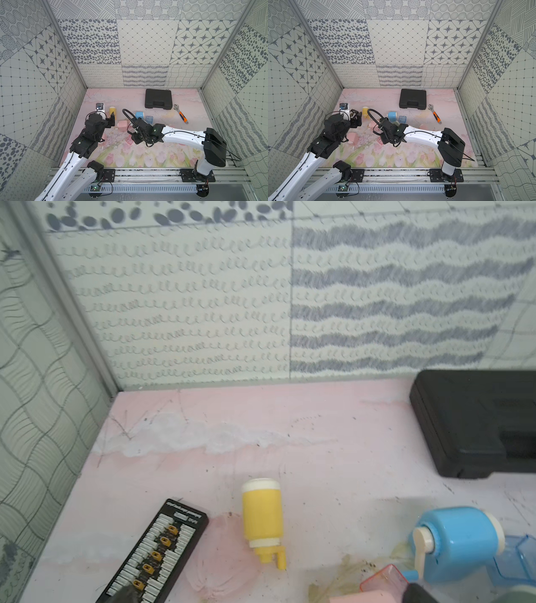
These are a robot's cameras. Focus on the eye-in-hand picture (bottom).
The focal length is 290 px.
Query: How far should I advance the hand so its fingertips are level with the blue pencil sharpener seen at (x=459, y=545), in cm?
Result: 15.1 centimeters
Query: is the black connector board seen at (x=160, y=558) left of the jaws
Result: yes
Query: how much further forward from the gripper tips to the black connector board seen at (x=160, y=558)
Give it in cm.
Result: 19.3 centimeters
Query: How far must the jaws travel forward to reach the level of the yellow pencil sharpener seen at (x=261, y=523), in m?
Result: 0.181 meters
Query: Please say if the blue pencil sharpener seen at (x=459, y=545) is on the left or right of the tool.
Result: right
